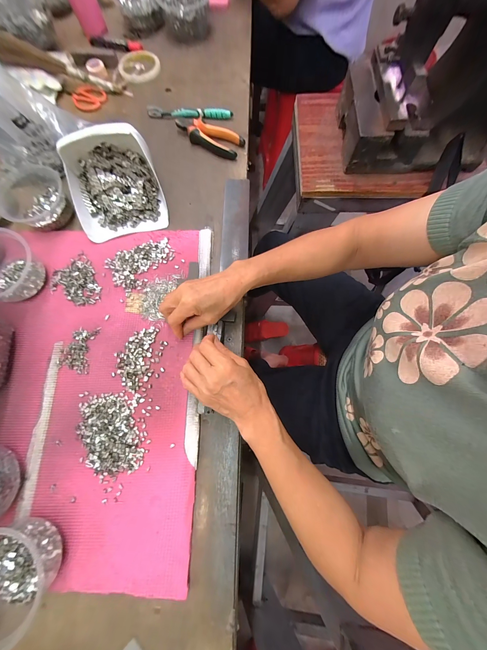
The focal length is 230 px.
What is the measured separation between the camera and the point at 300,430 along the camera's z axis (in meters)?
0.503

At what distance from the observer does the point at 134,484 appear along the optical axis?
0.317 metres

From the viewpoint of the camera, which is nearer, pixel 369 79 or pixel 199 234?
pixel 199 234

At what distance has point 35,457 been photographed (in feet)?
1.074

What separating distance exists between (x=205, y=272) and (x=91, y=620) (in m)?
0.480

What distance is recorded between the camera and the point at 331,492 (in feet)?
0.928

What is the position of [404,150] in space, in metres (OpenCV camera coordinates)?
(0.318, -0.345, 0.457)

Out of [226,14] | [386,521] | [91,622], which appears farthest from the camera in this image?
[386,521]

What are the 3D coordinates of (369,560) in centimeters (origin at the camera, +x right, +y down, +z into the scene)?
(13.1, 24.5, 24.0)

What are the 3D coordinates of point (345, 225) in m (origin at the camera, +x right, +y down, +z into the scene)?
(0.157, -0.153, 0.355)

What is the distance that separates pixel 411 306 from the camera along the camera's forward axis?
272mm

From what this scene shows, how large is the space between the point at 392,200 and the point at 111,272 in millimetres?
599

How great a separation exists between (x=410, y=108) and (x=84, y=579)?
0.891 meters

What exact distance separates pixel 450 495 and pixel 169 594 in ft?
1.095

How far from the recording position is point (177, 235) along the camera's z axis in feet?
1.375

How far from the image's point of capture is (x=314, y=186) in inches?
19.69

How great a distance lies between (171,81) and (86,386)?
68.6 cm

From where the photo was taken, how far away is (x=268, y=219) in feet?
3.203

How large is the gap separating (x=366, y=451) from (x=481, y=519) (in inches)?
9.55

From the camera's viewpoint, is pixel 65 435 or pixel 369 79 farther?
pixel 369 79

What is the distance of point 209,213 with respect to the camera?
444mm

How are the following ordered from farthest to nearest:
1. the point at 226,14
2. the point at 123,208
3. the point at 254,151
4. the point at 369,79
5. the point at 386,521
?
1. the point at 254,151
2. the point at 386,521
3. the point at 226,14
4. the point at 369,79
5. the point at 123,208

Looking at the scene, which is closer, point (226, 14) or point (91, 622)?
point (91, 622)
